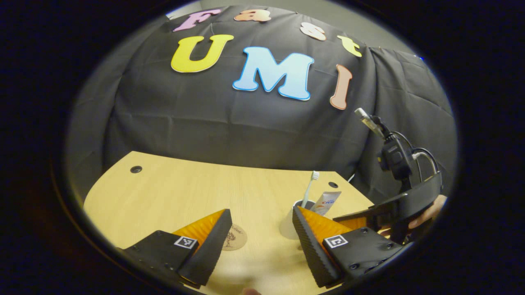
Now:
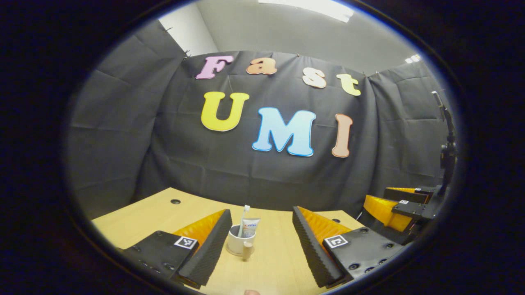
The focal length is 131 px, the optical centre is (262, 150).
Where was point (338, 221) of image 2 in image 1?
[335, 185]
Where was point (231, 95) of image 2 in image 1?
[211, 37]
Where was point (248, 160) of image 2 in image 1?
[226, 102]
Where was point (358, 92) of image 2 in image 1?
[359, 54]
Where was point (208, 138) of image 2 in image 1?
[177, 82]
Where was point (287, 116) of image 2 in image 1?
[279, 56]
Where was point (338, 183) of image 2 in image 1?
[332, 138]
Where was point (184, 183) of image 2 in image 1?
[148, 141]
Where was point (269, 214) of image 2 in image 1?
[257, 173]
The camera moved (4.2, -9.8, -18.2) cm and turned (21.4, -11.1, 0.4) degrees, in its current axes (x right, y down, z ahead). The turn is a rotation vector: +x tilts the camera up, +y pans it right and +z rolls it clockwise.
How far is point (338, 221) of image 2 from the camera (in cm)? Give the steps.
In image 1: (335, 185)
Lens distortion: too large to triangulate
Depth by eye ≈ 59.4 cm
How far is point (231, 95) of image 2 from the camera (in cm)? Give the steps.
In image 1: (211, 37)
Lens distortion: too large to triangulate
Depth by eye ≈ 95.2 cm
